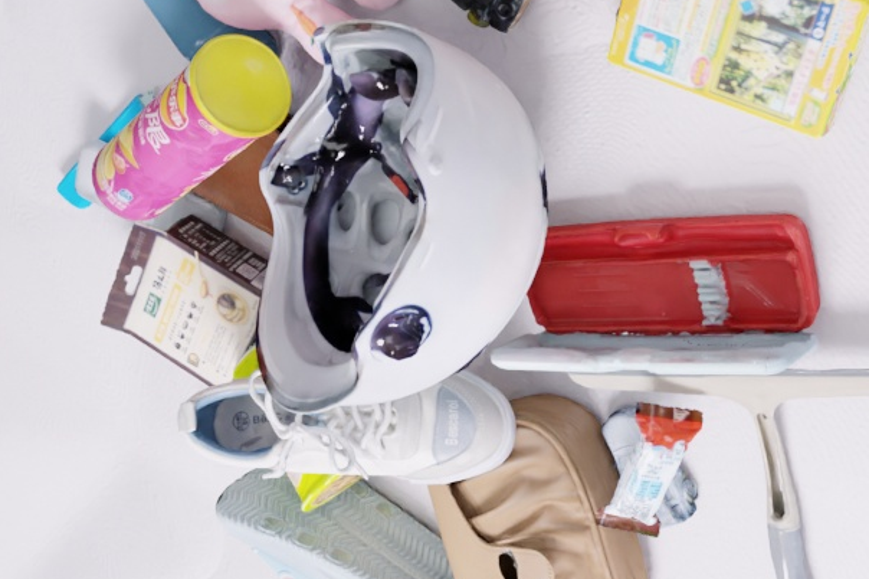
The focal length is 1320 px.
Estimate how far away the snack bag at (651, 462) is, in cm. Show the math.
Edges: (651, 404), (651, 536)
True size across the view ~ 8.7 cm
Size in pixels = 536 - 404 = 132 px
Depth = focal length * true size / size in pixels = 1320 * 8.7 / 132 = 87.0 cm
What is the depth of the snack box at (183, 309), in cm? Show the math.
Edges: (122, 253), (255, 330)
True size across the view ~ 12.4 cm
Size in pixels = sqrt((255 - 122)**2 + (330 - 253)**2) = 154 px
Depth = focal length * true size / size in pixels = 1320 * 12.4 / 154 = 106.3 cm
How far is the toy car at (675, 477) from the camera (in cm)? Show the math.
Edges: (650, 404), (650, 535)
True size across the view ~ 9.1 cm
Size in pixels = 535 - 404 = 131 px
Depth = focal length * true size / size in pixels = 1320 * 9.1 / 131 = 91.7 cm
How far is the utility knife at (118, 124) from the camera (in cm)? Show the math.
Edges: (145, 93), (70, 204)
True size across the view ~ 11.3 cm
Size in pixels = sqrt((145 - 70)**2 + (204 - 93)**2) = 134 px
Depth = focal length * true size / size in pixels = 1320 * 11.3 / 134 = 111.3 cm
